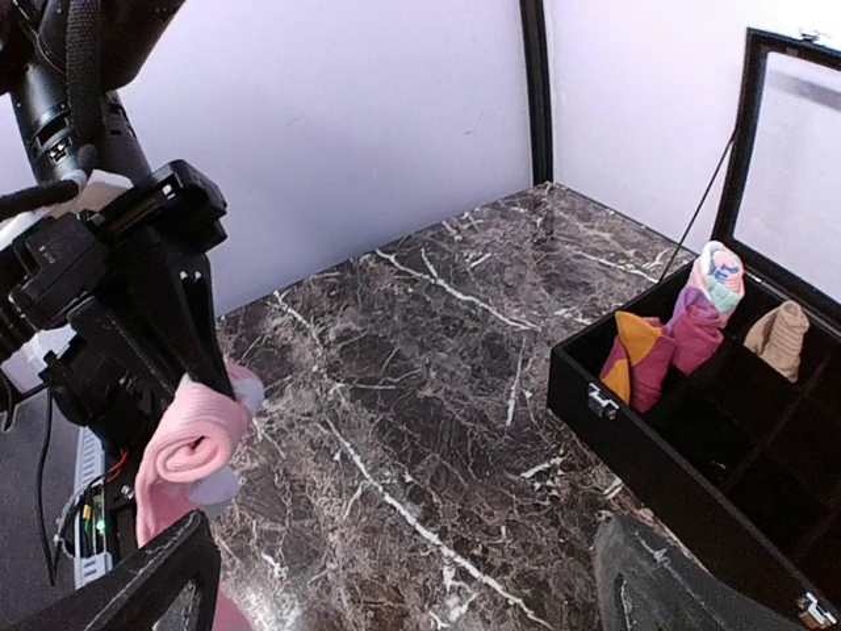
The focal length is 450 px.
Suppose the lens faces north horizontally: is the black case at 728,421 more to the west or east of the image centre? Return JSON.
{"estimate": "east"}
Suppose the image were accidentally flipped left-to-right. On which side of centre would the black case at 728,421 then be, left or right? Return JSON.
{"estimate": "left"}
